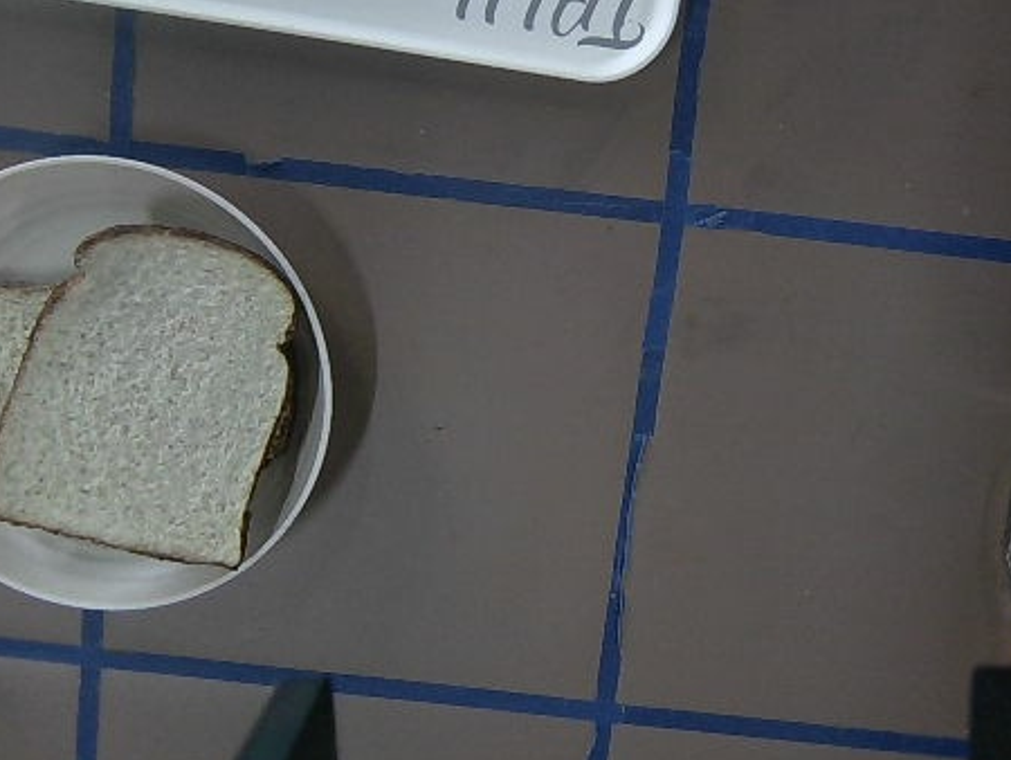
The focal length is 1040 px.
With the gripper opened to 20 cm, will the bread near x=147, y=403 fit between the fingers? Return a boolean.
=> True
